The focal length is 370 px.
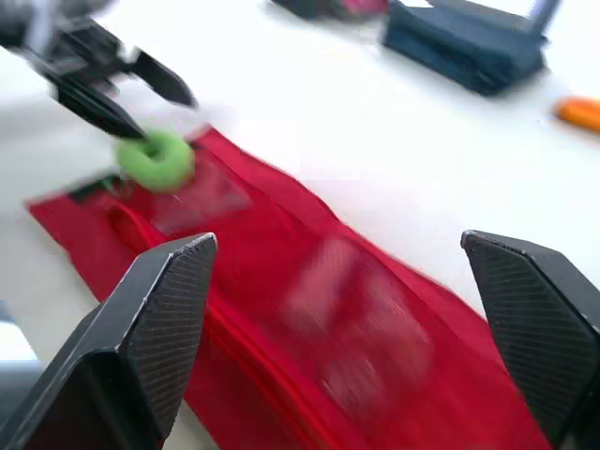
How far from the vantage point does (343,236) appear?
29.4 centimetres

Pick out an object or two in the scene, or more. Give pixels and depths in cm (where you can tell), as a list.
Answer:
- pouch [327,319]: 24.6 cm
- ring [154,159]

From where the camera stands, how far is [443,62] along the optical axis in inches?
21.18

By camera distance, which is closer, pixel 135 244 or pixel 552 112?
pixel 135 244

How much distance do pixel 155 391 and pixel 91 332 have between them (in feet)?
0.05

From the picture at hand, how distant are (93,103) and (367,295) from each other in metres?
0.26

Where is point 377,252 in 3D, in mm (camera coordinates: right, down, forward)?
(60, 23, 289)

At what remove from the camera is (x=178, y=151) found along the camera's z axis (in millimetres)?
322

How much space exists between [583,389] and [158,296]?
75 mm

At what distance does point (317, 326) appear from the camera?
243mm

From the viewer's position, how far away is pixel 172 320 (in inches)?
2.77

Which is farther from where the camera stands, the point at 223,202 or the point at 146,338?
the point at 223,202

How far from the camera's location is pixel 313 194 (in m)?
0.33

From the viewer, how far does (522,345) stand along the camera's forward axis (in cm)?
7.5

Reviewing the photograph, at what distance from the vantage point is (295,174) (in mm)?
349

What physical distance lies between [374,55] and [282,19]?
187 mm

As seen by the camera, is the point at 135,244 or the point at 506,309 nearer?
the point at 506,309

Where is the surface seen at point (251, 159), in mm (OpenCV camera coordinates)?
(-48, -61, 351)
